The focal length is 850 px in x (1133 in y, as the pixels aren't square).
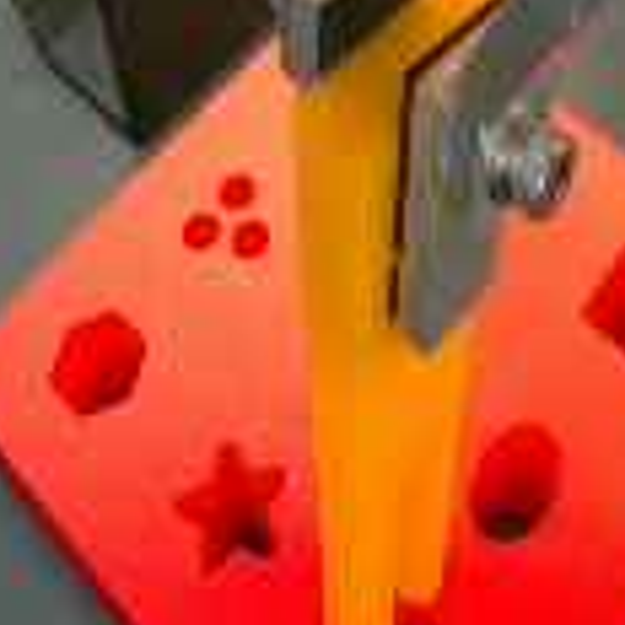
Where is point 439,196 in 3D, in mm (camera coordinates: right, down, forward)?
(17, -12, 116)

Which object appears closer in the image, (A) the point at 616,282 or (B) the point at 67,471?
(B) the point at 67,471

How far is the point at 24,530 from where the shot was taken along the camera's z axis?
336 mm

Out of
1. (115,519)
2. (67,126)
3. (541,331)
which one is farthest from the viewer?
(67,126)

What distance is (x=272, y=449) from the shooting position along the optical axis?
0.945 feet

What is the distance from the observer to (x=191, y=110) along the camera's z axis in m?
0.442

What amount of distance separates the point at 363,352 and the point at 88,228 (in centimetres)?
22.3

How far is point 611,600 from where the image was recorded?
25.4 centimetres

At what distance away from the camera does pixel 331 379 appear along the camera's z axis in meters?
0.151

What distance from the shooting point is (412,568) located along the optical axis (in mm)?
232

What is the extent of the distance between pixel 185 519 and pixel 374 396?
0.153 m

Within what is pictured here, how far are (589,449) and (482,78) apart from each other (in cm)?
19.3

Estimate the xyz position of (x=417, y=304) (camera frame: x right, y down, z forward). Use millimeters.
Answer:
(16, -1, 128)

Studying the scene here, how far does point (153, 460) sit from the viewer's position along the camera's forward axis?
0.290 m

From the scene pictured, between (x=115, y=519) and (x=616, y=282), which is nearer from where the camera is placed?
(x=115, y=519)

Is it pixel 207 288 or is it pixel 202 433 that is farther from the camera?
pixel 207 288

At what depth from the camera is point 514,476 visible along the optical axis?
300 millimetres

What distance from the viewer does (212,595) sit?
0.870ft

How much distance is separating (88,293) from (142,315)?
0.023m

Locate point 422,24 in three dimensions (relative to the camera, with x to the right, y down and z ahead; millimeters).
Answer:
(17, -34, 136)

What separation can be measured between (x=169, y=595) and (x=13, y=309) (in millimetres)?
113

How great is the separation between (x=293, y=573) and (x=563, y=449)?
0.095 m

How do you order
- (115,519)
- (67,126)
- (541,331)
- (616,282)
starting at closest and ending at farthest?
(115,519) → (541,331) → (616,282) → (67,126)
